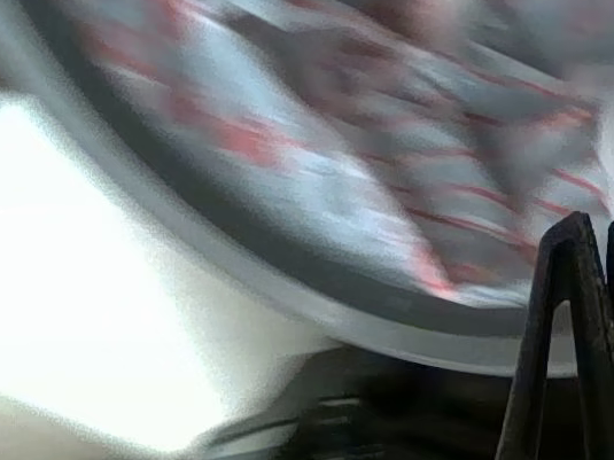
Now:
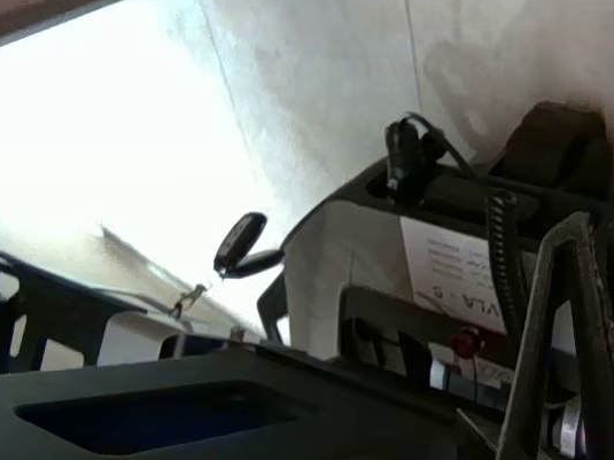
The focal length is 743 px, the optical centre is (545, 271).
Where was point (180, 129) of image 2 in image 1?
[20, 238]
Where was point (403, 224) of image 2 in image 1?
out of view
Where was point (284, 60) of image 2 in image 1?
hidden
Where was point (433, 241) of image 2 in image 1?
out of view
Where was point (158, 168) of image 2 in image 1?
out of view
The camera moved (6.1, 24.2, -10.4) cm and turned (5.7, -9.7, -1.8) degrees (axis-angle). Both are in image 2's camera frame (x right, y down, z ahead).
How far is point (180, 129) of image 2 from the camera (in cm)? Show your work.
Same point in image 1: (20, 238)
Lens distortion: small
With the camera's turn undone = (20, 238) rotated by (-5.7, 9.7, 1.8) degrees = (190, 299)
Disparity in y = 299 - 129 = 170 px
Pixels from centre = 299 - 271 = 28 px
Depth = (focal length * move down - pixels from centre * move ahead) / disparity = (743 * 24.2 - 28 * (-10.4)) / 170 = (17980.6 - (-291.2)) / 170 = 18271.8 / 170 = 107.5 cm
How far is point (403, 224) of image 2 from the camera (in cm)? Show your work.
Same point in image 1: out of view, so can't triangulate
Estimated depth: about 57.7 cm
